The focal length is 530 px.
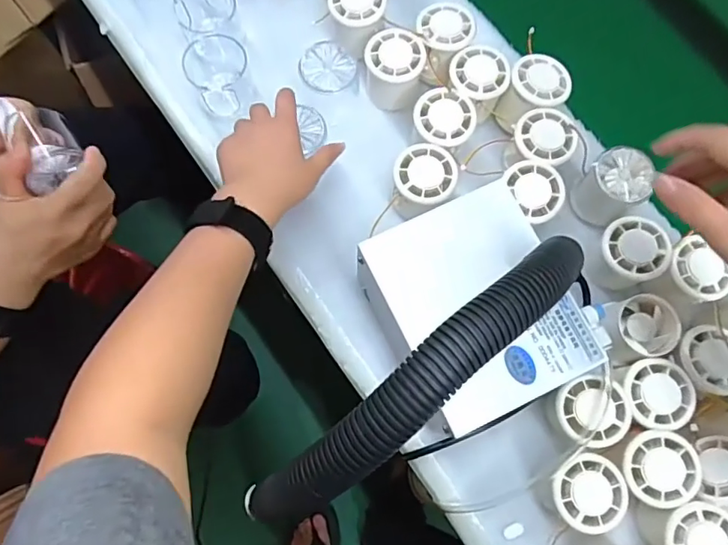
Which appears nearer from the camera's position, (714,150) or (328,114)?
(714,150)

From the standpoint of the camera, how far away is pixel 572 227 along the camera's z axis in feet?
1.686

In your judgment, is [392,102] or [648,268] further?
[392,102]

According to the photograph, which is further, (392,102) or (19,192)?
(392,102)

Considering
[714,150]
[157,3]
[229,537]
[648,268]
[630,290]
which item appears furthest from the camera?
[229,537]

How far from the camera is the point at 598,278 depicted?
1.662 feet

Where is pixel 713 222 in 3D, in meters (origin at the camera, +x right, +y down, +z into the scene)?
(0.182, -0.026, 0.278)

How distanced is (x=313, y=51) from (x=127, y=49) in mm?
214

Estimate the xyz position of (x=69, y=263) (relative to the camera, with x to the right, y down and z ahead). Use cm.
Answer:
(-25.5, -0.8, 46.1)

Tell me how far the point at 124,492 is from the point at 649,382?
0.390 m

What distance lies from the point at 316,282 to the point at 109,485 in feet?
0.983

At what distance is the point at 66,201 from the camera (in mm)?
432

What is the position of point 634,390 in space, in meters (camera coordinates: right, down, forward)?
(0.217, 0.095, 0.427)

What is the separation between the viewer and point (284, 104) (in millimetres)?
453

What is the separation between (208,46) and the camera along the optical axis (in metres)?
0.553

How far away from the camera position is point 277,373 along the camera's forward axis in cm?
121.4

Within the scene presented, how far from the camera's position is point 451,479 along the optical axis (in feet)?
1.500

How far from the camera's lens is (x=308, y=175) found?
1.424ft

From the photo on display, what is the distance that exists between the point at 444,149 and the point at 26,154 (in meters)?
0.340

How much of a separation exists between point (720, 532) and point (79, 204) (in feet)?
1.842

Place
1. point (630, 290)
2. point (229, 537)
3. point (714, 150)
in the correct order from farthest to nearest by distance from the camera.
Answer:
point (229, 537) → point (630, 290) → point (714, 150)

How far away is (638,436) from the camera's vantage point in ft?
1.369

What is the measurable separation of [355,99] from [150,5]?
0.249m
